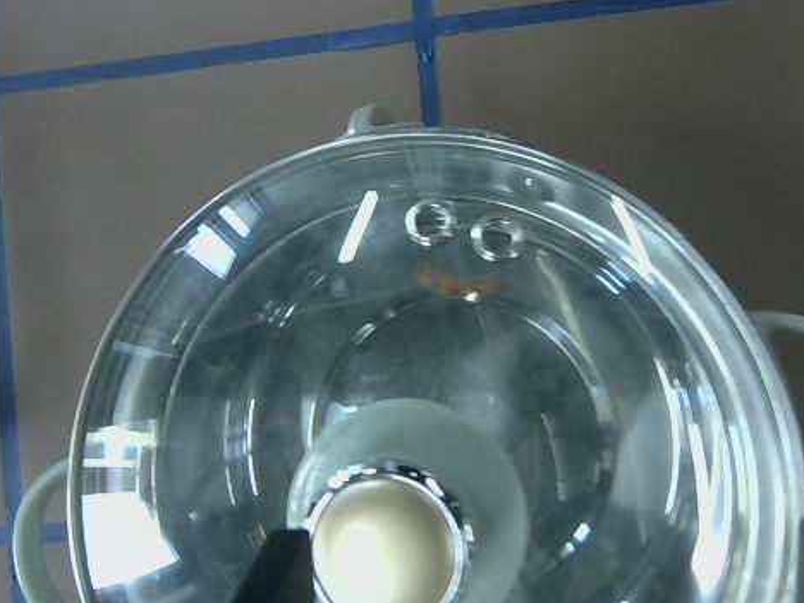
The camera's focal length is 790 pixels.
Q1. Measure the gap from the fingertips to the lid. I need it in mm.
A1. The straight-line distance between the gripper tips and the lid is 174 mm.

